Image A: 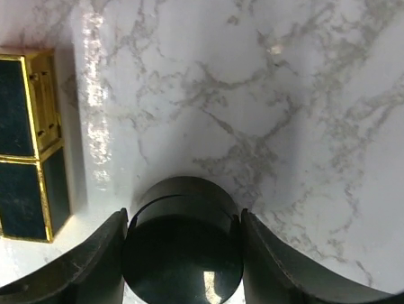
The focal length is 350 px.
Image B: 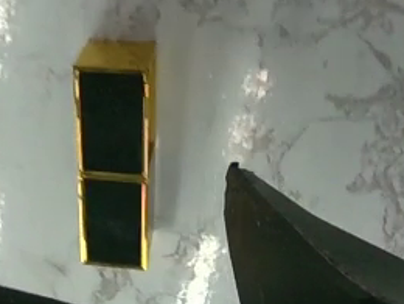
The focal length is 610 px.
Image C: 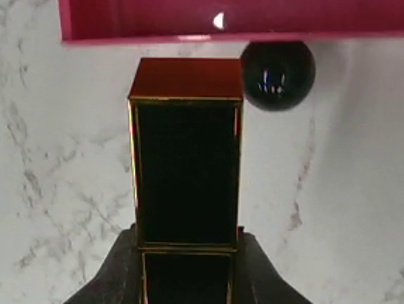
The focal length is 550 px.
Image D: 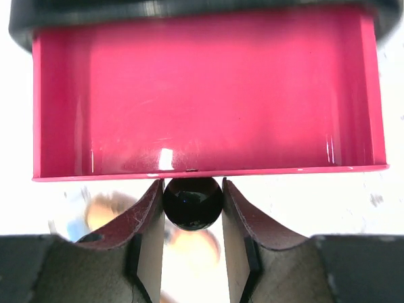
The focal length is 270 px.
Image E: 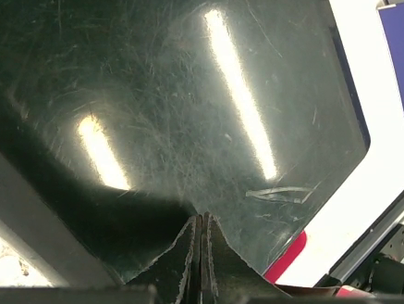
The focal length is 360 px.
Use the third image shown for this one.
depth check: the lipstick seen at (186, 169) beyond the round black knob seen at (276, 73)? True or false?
false
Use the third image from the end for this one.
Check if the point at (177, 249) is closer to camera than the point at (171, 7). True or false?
true
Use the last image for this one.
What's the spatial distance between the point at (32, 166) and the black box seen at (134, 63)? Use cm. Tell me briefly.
About 5 cm.
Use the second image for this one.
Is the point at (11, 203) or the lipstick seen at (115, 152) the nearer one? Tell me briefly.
Going with the lipstick seen at (115, 152).
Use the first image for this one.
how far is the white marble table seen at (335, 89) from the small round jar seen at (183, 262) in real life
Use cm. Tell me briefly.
Around 8 cm, point to point.
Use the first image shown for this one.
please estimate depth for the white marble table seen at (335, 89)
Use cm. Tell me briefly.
Roughly 13 cm from the viewpoint.
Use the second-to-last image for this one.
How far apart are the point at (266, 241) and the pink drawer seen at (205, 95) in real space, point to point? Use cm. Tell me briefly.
~9 cm
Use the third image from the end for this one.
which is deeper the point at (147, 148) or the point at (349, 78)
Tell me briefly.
It would be the point at (349, 78).
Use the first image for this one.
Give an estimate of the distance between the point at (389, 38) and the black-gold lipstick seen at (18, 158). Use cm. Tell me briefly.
14 cm or so.
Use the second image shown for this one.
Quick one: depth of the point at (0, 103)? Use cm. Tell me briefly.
I'd say 20 cm.
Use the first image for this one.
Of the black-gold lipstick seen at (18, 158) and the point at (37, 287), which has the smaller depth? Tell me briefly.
The point at (37, 287), by the look of it.
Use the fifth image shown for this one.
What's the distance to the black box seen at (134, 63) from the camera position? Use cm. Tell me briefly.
13 cm or so.
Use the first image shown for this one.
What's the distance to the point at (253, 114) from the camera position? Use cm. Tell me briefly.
I'd estimate 14 cm.
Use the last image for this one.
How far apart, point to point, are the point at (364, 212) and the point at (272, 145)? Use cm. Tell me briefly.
It comes to 46 cm.
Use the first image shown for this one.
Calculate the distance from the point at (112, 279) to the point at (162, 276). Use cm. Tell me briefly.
Somewhere around 2 cm.
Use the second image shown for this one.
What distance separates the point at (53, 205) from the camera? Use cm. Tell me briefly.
22 cm, roughly.
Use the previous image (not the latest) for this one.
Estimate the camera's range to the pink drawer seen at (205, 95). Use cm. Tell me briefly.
That's 14 cm.
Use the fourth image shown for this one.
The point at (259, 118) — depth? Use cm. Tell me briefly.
13 cm from the camera.
